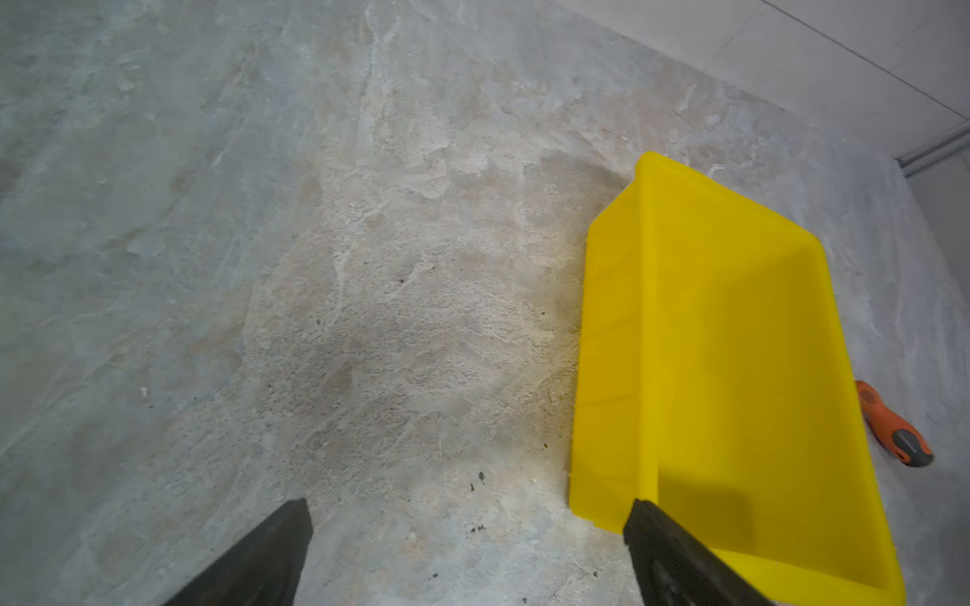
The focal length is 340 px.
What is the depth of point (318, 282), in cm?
20.7
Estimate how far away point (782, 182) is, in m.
0.418
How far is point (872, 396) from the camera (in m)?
0.334
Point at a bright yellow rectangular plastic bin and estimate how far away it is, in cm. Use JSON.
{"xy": [719, 421], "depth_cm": 26.8}
